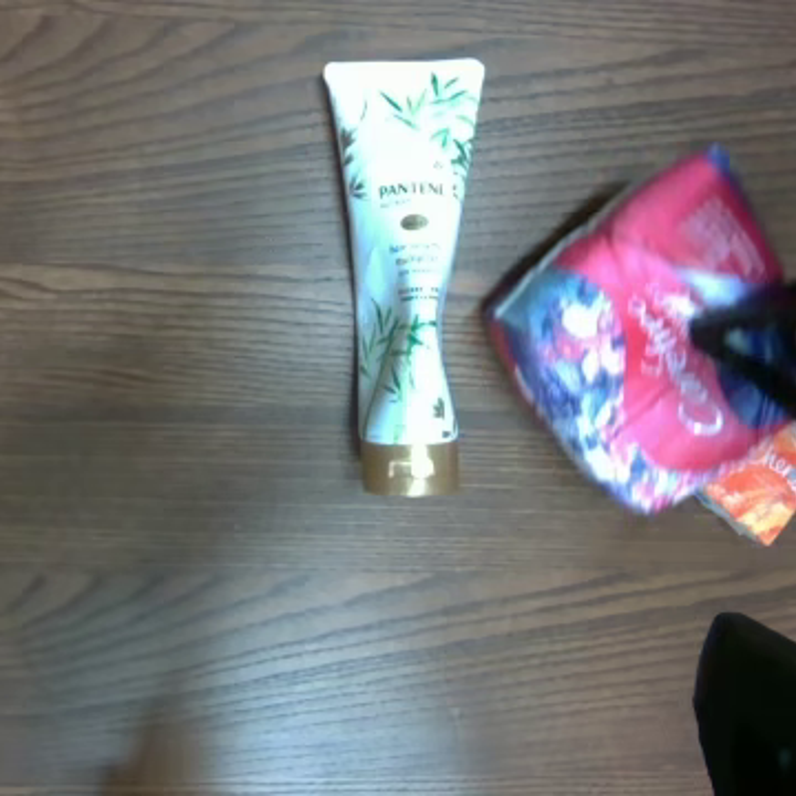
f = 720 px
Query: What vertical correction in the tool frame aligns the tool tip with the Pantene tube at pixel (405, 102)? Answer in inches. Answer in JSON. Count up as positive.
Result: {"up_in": 1.9}
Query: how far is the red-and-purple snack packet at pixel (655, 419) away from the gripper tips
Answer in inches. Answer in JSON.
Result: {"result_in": 11.2}
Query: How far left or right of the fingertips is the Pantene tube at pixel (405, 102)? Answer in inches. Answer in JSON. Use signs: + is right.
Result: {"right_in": 1.9}
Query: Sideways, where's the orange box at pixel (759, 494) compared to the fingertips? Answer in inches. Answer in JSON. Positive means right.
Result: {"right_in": 9.0}
